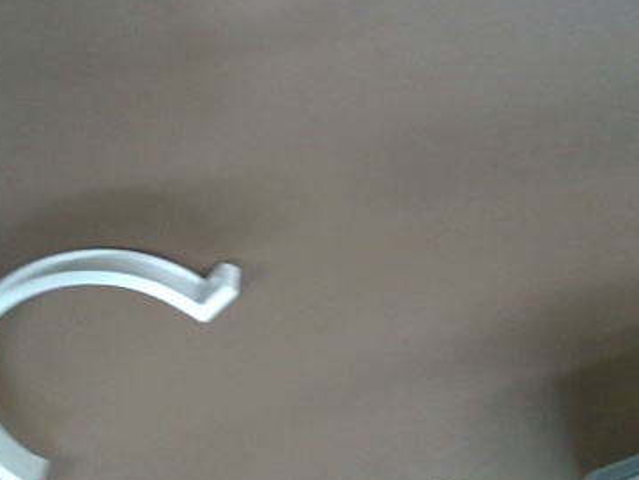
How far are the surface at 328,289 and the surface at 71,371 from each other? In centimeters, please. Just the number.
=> 15.1
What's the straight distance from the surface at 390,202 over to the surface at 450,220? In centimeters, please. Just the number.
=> 3.6
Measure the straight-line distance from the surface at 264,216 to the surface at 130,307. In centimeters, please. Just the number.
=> 8.9
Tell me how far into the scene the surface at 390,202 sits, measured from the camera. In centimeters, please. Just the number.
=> 36.2
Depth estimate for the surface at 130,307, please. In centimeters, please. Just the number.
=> 36.5
